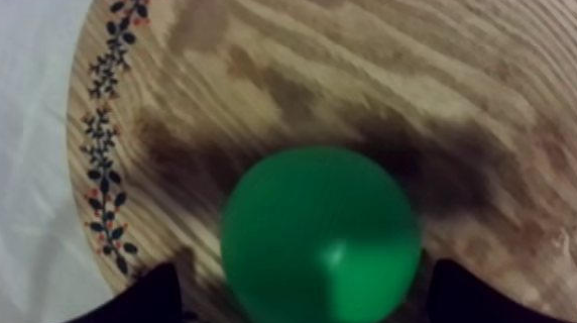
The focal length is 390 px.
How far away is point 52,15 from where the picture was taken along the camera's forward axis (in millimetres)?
215

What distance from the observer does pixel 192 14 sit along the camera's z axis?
0.182 metres

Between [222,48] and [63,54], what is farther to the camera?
[63,54]

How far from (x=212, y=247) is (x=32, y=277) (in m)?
0.157

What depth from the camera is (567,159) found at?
0.512 ft

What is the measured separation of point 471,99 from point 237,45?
11.2 cm

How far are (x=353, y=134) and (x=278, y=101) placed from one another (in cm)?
3.7

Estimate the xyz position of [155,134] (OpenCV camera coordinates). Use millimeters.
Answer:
(-67, -14, 191)

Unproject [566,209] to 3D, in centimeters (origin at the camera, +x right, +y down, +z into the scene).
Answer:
(13.9, 2.3, 15.8)

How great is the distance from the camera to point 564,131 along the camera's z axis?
0.509 feet

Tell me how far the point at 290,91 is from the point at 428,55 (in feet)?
0.216

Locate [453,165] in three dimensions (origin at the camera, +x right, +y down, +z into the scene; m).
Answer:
(0.075, 0.001, 0.167)

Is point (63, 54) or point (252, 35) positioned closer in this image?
point (252, 35)

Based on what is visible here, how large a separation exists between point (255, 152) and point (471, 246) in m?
0.112

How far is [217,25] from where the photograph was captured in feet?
0.592

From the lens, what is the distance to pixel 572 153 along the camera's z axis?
15.5 centimetres

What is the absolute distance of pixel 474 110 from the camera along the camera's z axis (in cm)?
16.3

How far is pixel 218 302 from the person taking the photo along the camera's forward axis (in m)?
0.191

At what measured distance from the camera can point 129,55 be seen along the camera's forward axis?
0.623ft
